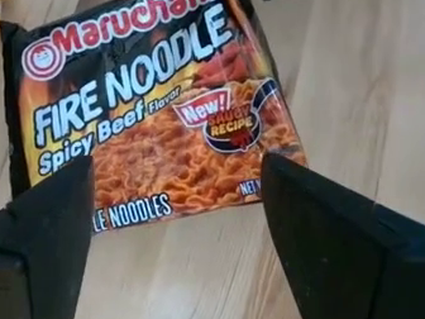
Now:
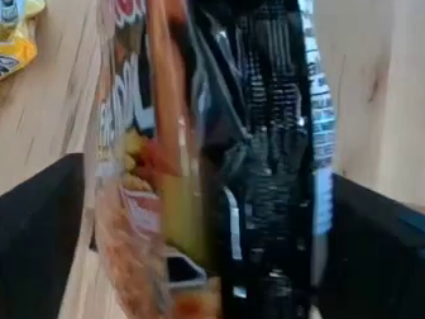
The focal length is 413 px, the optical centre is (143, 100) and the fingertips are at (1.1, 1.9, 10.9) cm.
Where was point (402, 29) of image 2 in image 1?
[310, 50]
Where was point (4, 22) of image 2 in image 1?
out of view
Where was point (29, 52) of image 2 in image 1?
out of view
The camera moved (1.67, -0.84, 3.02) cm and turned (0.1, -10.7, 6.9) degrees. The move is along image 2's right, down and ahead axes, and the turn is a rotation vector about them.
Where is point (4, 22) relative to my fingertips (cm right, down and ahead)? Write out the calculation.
In image 1: out of view, so can't triangulate
Estimated depth ~ 22.8 cm
Right of the camera = (x - centre x) * depth / focal length = (4 - 143) * 22.8 / 413 = -7.7 cm
Down from the camera = (y - centre y) * depth / focal length = (22 - 100) * 22.8 / 413 = -4.3 cm
From the fingertips = (right, down, depth) - fingertips = (-7.7, -4.3, 22.8) - (1.1, 1.9, 10.9) = (-8.8, -6.2, 11.9) cm
Between the fingers? no
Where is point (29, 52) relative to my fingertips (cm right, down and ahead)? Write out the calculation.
In image 1: out of view, so can't triangulate
Estimated depth ~ 22.4 cm
Right of the camera = (x - centre x) * depth / focal length = (29 - 143) * 22.4 / 413 = -6.2 cm
Down from the camera = (y - centre y) * depth / focal length = (52 - 100) * 22.4 / 413 = -2.6 cm
From the fingertips = (right, down, depth) - fingertips = (-6.2, -2.6, 22.4) - (1.1, 1.9, 10.9) = (-7.3, -4.5, 11.5) cm
Between the fingers? no
